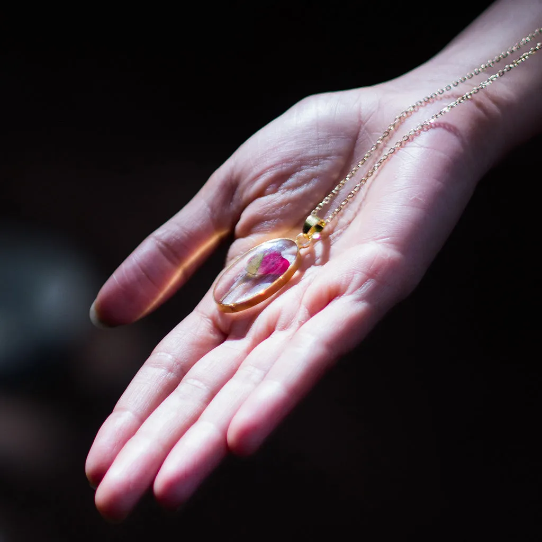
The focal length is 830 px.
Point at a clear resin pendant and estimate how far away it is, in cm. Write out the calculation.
Pixel: (256, 274)
Endpoints: (217, 303), (296, 245)
Span in the image = sqrt((296 - 217)**2 + (303 - 245)**2) = 98 px
Real span ~ 2.9 cm
Distance = focal length * real span / span in the image = 830 * 2.9 / 98 = 24.6 cm
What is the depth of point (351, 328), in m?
0.206
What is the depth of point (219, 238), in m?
0.265
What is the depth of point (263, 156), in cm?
26.0
